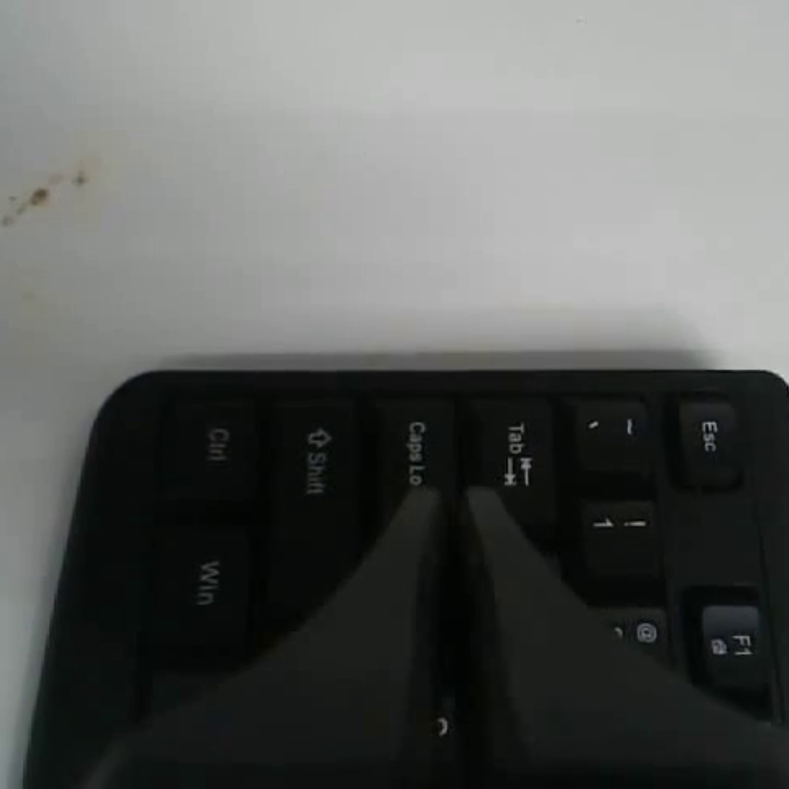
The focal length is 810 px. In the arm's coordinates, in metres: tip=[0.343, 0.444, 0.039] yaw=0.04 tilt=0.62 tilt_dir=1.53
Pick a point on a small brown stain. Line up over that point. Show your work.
Small brown stain: pixel (33, 198)
Spot straight below the gripper: (428, 586)
Gap right in the picture ≈ -0.092 m
Gap up in the picture ≈ 0.084 m
Picture right, in the arm's axes = (cos(yaw), sin(yaw)) = (cos(0.04), sin(0.04)) = (0.999, 0.040)
Picture up, in the arm's axes = (-sin(yaw), cos(yaw)) = (-0.040, 0.999)
Move = gap right × picture right + gap up × picture up = -0.092 × (0.999, 0.040) + 0.084 × (-0.040, 0.999) = (-0.095, 0.080) m
New position = tip + move = (0.343, 0.444) + (-0.095, 0.080) = (0.248, 0.524) m
Distance to move = √((-0.095)² + 0.080²) = 0.124 m
Lined up before moving (within 0.02 m)? 0.124 ≥ 0.02, so no
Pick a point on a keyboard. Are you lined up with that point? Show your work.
Keyboard: pixel (245, 477)
Spot straight below the gripper: (428, 586)
Gap right in the picture ≈ -0.036 m
Gap up in the picture ≈ 0.018 m
Picture right, in the arm's axes = (cos(yaw), sin(yaw)) = (cos(0.04), sin(0.04)) = (0.999, 0.040)
Picture up, in the arm's axes = (-sin(yaw), cos(yaw)) = (-0.040, 0.999)
Move = gap right × picture right + gap up × picture up = -0.036 × (0.999, 0.040) + 0.018 × (-0.040, 0.999) = (-0.037, 0.017) m
New position = tip + move = (0.343, 0.444) + (-0.037, 0.017) = (0.306, 0.461) m
Distance to move = √((-0.037)² + 0.017²) = 0.041 m
Lined up (within 0.02 m)? 0.041 ≥ 0.02, so no
